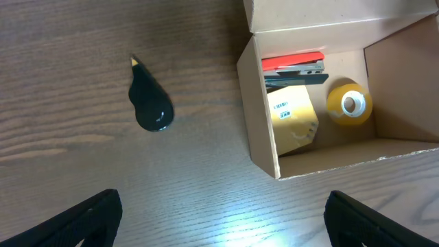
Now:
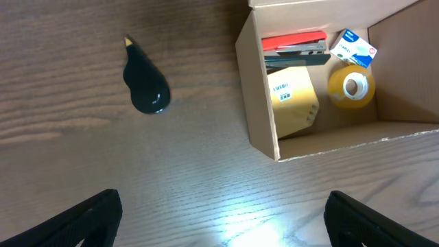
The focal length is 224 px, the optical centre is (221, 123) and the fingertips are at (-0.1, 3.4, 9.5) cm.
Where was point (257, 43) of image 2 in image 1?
[257, 65]
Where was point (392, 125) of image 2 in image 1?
[390, 143]
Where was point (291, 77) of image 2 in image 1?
[290, 96]
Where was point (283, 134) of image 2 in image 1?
[283, 151]
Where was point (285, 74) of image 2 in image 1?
[285, 93]
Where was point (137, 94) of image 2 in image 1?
[141, 112]
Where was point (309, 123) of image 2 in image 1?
[309, 140]
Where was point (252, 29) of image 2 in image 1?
[253, 52]
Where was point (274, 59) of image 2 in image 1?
[274, 78]
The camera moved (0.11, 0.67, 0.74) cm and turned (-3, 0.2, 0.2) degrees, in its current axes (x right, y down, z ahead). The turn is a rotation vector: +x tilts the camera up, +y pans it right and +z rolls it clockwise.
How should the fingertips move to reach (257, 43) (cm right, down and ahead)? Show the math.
In image 1: (257, 65)
Lens distortion: small
Without the rotation = (257, 65) rotated by (3, -0.2, -0.2) degrees = (257, 52)
Disparity in y = 52 − 43 = 9 px, too small to triangulate
Depth ≈ 19.1 cm
Right of the camera = (x − centre x) × depth ÷ focal length = (257 − 221) × 19.1 ÷ 224 = 3.1 cm
Down from the camera = (y − centre y) × depth ÷ focal length = (43 − 123) × 19.1 ÷ 224 = -6.8 cm
Offset = (right, down, depth) − fingertips = (3.1, -6.8, 19.1) − (-0.1, 3.4, 9.5) = (3.2, -10.2, 9.6) cm
Between the fingers? no
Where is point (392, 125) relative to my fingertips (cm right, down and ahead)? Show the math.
In image 1: (390, 143)
Lens distortion: small
Without the rotation = (390, 143) rotated by (3, -0.2, -0.2) degrees = (388, 131)
Disparity in y = 131 − 125 = 6 px, too small to triangulate
Depth ≈ 25.9 cm
Right of the camera ≈ 20.1 cm
Down from the camera ≈ 0.2 cm
Offset = (right, down, depth) − fingertips = (20.1, 0.2, 25.9) − (-0.1, 3.4, 9.5) = (20.2, -3.2, 16.4) cm
Between the fingers? no
